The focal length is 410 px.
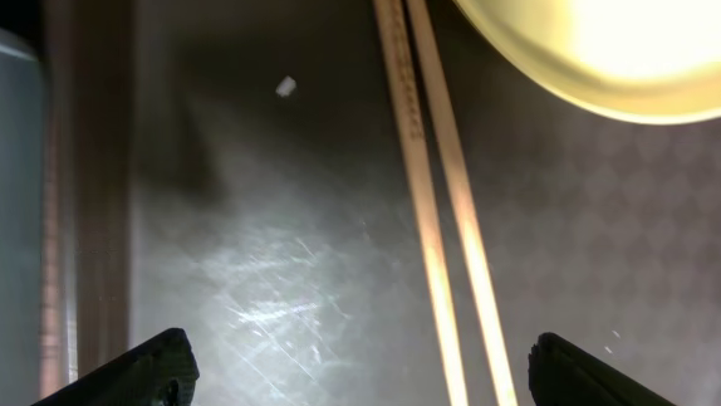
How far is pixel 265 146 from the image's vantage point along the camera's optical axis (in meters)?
0.128

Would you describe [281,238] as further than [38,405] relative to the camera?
Yes

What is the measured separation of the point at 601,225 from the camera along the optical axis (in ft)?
0.520

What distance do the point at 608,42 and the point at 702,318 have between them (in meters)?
0.134

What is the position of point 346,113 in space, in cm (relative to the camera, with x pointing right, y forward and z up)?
(-0.5, 13.0, 2.8)

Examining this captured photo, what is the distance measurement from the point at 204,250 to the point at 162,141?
0.037 m

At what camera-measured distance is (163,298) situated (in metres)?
0.135

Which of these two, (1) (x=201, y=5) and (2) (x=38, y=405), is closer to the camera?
(2) (x=38, y=405)

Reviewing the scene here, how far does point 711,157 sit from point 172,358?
0.200 m

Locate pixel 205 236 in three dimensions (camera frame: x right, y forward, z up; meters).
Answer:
(-0.050, 0.132, -0.011)

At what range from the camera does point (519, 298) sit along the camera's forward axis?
0.161 m

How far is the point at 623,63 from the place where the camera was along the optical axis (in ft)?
0.465

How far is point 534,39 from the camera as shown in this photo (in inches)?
5.26

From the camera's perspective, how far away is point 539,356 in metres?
0.092

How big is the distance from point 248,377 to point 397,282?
0.212 feet

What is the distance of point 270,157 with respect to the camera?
0.130 meters

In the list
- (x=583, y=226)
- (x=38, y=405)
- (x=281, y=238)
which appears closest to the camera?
(x=38, y=405)

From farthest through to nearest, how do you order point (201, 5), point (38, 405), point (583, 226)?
point (583, 226) → point (201, 5) → point (38, 405)

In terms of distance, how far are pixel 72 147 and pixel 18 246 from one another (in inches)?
1.23

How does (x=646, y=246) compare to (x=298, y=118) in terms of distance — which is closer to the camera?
(x=298, y=118)

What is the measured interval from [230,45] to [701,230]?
19.5cm

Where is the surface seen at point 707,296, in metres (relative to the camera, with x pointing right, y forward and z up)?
(0.154, 0.178, -0.041)

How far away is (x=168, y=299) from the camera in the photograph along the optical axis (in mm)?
135
